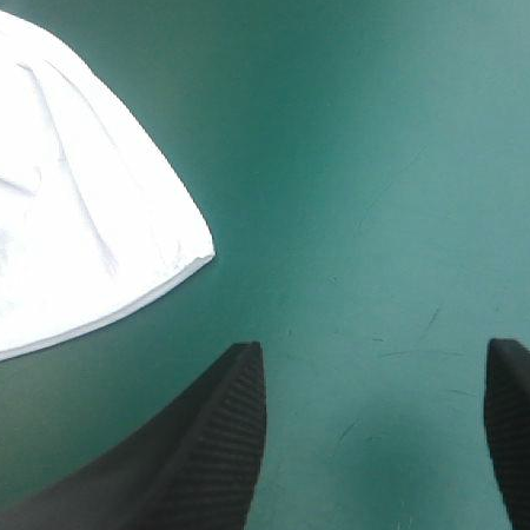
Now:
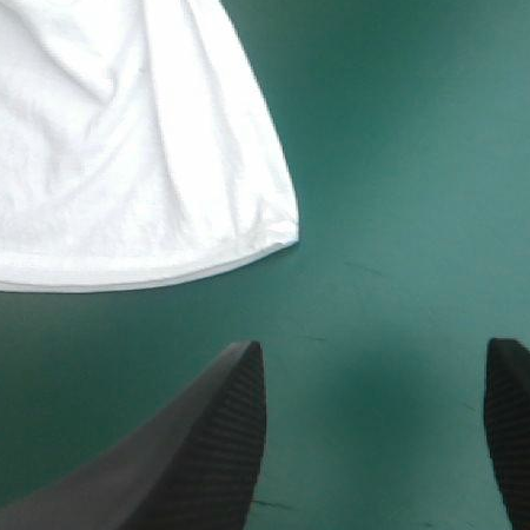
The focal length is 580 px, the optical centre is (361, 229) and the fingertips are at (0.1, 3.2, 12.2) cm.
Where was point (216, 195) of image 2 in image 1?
[141, 238]
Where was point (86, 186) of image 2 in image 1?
[31, 261]
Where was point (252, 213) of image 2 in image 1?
[174, 244]
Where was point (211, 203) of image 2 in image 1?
[138, 245]
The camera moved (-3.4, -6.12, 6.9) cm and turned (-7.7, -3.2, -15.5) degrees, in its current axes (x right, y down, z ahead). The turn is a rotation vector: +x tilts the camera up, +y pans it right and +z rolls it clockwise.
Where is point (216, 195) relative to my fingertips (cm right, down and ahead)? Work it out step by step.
In image 1: (141, 238)
Lens distortion: small
Without the rotation = (141, 238) rotated by (7.7, 3.2, 15.5) degrees = (190, 107)
Shift in y = 107 - 195 = -88 px
Pixels from centre = 107 - 229 = -122 px
Depth = (focal length * move down - pixels from centre * move ahead) / shift = (580 * (-6.12) - (-122) * 6.9) / (-88) = (-3549.6 - (-841.8)) / (-88) = -2707.8 / (-88) = 30.8 cm
Right of the camera = (x - centre x) * depth / focal length = (216 - 361) * 30.8 / 580 = -7.7 cm
Down from the camera = (y - centre y) * depth / focal length = (195 - 229) * 30.8 / 580 = -1.8 cm
Offset = (right, down, depth) - fingertips = (-7.7, -1.8, 30.8) - (0.1, 3.2, 12.2) = (-7.8, -5.0, 18.6) cm
Between the fingers? no
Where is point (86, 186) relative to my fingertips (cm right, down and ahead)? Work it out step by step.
In image 1: (31, 261)
Lens distortion: small
Without the rotation = (31, 261) rotated by (7.7, 3.2, 15.5) degrees = (83, 100)
Shift in y = 100 - 186 = -86 px
Pixels from centre = 100 - 229 = -129 px
Depth = (focal length * move down - pixels from centre * move ahead) / shift = (580 * (-6.12) - (-129) * 6.9) / (-86) = (-3549.6 - (-890.1)) / (-86) = -2659.5 / (-86) = 30.9 cm
Right of the camera: about -14.5 cm
Down from the camera: about -2.3 cm
Offset = (right, down, depth) - fingertips = (-14.5, -2.3, 30.9) - (0.1, 3.2, 12.2) = (-14.6, -5.5, 18.7) cm
Between the fingers? no
